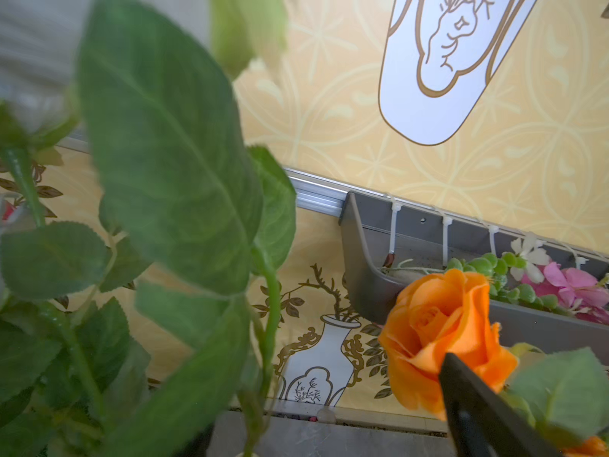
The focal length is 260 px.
wrist camera: gripper needs up or down to point at the green stem at pixel (93, 391)?
Down, toward the green stem at pixel (93, 391).
Please check if the fingers are aligned to the flower at pixel (437, 322) within 0.04 m.
no
Give me the side offset to the green stem at pixel (93, 391), measured from the fingertips. Give it in metres.
About 0.125 m left.
